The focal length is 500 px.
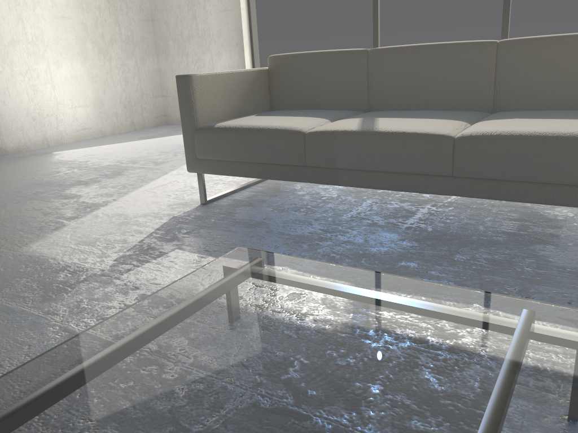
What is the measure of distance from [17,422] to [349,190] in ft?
6.31

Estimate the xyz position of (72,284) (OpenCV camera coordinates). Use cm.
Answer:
(-68, 21, 156)

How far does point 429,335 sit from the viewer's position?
0.82 m

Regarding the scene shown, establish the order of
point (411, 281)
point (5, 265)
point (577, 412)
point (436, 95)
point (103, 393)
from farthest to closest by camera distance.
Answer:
point (436, 95), point (5, 265), point (411, 281), point (103, 393), point (577, 412)

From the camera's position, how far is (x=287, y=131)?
1970 mm

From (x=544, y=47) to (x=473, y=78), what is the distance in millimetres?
279

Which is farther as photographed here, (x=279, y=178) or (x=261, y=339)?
(x=279, y=178)

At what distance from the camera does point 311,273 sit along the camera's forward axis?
107 cm

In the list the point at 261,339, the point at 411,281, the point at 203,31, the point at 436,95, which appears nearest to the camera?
the point at 261,339

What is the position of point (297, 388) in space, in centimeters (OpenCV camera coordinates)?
(1, 24, 71)

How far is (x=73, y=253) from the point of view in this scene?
6.01 ft

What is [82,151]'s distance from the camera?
410 cm

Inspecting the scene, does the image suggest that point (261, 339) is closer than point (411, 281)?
Yes

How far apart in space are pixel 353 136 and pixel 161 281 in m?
0.84

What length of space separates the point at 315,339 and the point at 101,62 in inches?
187

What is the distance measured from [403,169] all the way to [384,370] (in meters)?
1.11

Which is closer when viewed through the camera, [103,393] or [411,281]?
[103,393]

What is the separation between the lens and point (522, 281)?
4.60 feet

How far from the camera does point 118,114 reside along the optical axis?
5089 millimetres

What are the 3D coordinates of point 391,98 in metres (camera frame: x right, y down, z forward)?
(0.47, -0.55, 2.32)

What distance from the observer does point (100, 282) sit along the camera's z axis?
1.56 m

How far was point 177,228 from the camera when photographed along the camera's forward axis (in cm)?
203

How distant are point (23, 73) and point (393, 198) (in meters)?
3.54
